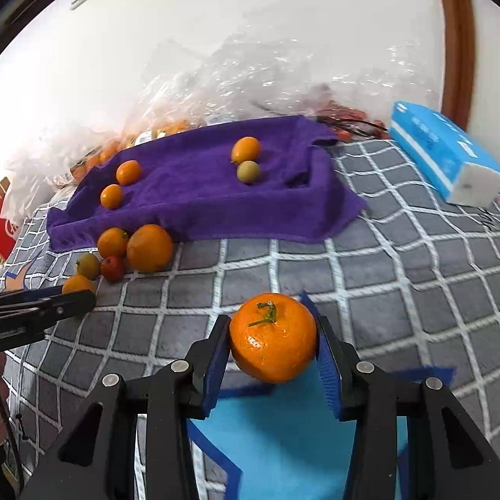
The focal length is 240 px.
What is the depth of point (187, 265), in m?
0.186
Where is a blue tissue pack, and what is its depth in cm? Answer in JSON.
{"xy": [447, 152], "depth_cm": 16.9}
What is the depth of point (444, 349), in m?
0.109
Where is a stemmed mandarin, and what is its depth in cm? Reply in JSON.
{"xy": [272, 337], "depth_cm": 9.3}
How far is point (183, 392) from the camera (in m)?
0.065
